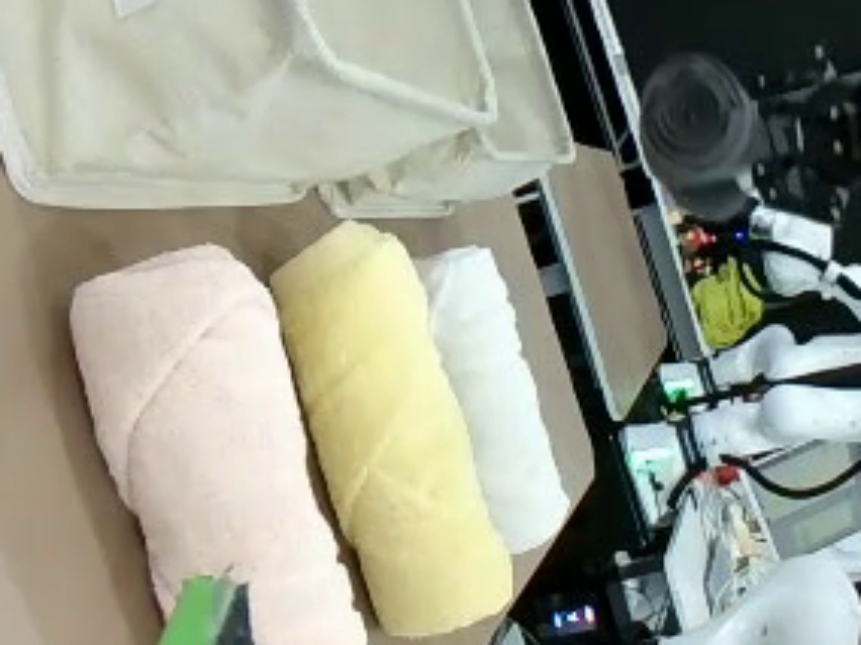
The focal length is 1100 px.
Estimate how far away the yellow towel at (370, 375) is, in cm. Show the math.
Actual span ≈ 21.6 cm
Endpoints: (326, 236), (451, 628)
Span in the image = √((451 - 326)² + (628 - 236)²) = 411 px
Distance from the camera = focal length · actual span / span in the image = 1100 · 21.6 / 411 = 57.8 cm
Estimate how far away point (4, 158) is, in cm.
38.8
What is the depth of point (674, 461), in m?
2.209
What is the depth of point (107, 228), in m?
0.447
